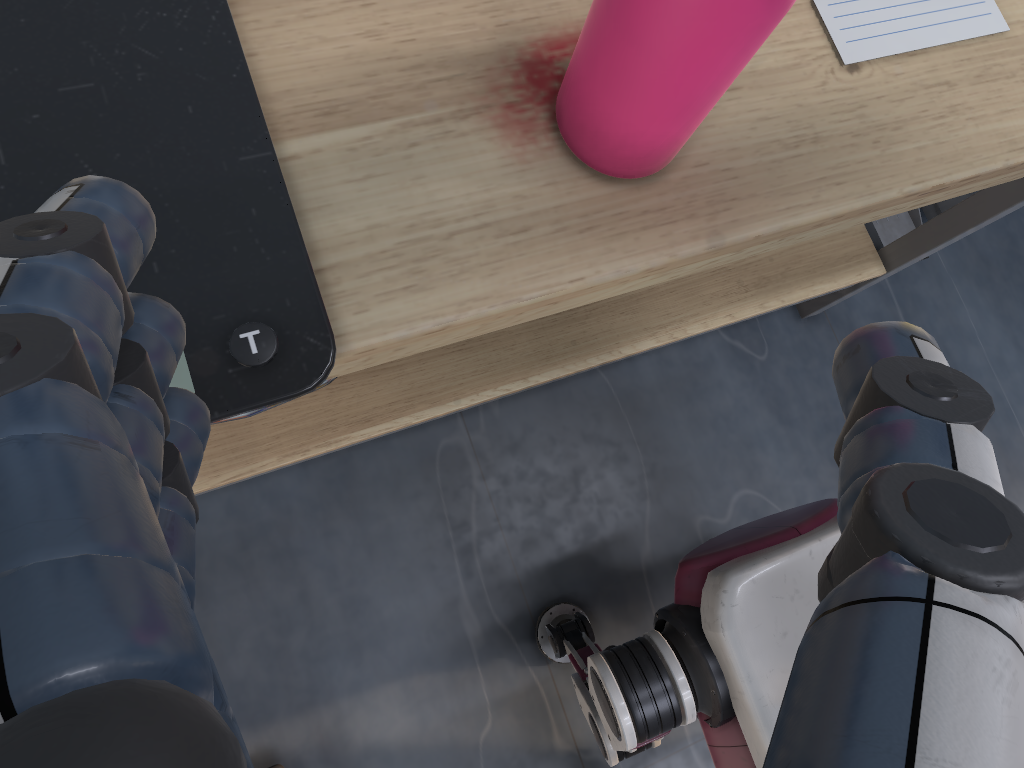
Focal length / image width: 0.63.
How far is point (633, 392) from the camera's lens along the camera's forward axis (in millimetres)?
1255

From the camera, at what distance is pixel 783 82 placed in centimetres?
36.0

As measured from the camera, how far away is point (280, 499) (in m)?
1.090

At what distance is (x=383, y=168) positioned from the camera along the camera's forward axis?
0.994 feet

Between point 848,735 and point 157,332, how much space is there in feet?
0.400

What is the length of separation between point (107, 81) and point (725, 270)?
0.952 m

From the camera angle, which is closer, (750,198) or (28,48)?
(28,48)

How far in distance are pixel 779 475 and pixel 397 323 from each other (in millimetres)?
1156

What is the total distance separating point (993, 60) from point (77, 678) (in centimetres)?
52.1

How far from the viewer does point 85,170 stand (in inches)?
10.19

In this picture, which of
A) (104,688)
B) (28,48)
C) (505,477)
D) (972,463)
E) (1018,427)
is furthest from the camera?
(1018,427)

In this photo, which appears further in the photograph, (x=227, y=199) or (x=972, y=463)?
(x=227, y=199)

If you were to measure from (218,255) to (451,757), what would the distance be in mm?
1020

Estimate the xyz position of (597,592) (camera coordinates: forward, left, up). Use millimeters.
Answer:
(1154, -150, -366)

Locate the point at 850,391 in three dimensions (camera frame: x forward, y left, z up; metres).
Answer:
(0.125, -0.064, -0.001)

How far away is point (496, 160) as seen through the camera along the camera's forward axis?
1.034ft

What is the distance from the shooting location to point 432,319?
11.44 inches

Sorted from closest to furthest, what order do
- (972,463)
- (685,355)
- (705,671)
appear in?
1. (972,463)
2. (705,671)
3. (685,355)

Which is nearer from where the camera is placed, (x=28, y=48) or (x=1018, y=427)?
(x=28, y=48)

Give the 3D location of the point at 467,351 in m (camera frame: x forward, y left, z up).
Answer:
(0.954, 0.065, 0.047)

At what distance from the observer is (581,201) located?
0.319m

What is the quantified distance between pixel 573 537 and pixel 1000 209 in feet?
2.671

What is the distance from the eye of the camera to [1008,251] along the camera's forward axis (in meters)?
1.515
